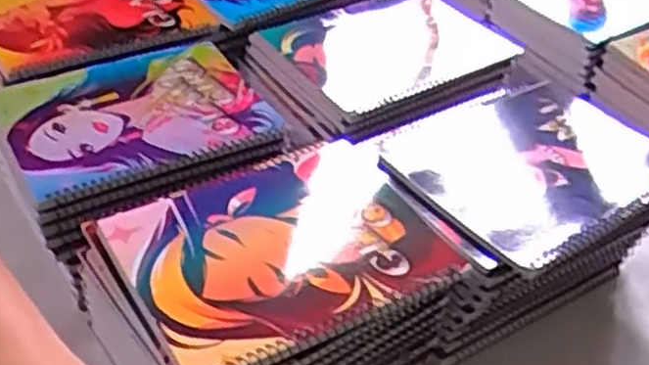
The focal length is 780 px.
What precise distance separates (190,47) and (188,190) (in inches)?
7.24

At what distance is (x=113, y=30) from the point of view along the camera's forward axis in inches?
26.84

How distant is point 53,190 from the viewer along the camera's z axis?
0.516m

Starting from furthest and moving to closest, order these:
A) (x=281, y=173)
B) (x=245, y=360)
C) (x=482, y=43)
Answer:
(x=482, y=43), (x=281, y=173), (x=245, y=360)

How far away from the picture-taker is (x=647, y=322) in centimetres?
62.2

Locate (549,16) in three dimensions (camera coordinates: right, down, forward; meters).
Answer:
(0.238, -0.177, 0.838)

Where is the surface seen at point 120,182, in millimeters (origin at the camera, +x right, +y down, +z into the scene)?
(-142, 0, 536)

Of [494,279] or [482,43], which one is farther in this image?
[482,43]

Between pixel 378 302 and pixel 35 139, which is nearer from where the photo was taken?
pixel 378 302

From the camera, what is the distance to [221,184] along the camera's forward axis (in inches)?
21.70

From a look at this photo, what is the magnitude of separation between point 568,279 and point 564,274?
11 millimetres

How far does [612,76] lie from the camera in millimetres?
775

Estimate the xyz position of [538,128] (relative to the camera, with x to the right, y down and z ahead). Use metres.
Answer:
(0.174, -0.044, 0.644)

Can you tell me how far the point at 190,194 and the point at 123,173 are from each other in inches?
1.96

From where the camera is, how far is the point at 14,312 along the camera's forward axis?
0.934 ft

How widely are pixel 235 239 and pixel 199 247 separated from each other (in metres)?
0.024

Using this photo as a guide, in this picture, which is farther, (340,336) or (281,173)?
(281,173)

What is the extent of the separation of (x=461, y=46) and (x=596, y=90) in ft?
0.457

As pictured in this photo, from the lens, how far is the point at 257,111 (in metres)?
0.616

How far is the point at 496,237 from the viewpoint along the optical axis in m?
0.555

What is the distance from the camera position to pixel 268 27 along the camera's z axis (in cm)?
70.6

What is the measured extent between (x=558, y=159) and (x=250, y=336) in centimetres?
28.4

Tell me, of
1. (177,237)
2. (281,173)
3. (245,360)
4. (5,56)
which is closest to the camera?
(245,360)
